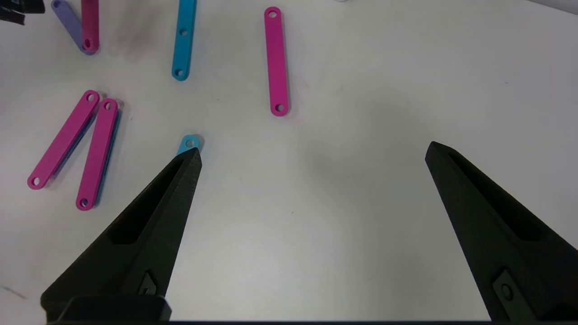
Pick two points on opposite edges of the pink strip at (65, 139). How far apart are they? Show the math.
True size ~ 12.9 cm
Opposite edges: (33, 188), (96, 92)
Size in pixels = sqrt((96 - 33)**2 + (188 - 92)**2) = 115 px
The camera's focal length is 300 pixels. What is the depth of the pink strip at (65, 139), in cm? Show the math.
Depth = focal length * true size / size in pixels = 300 * 12.9 / 115 = 33.7 cm
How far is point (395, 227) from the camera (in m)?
0.31
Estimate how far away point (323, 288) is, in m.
0.30
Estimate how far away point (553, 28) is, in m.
0.33
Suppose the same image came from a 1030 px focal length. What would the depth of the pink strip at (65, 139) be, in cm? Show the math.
Depth = focal length * true size / size in pixels = 1030 * 12.9 / 115 = 115.5 cm
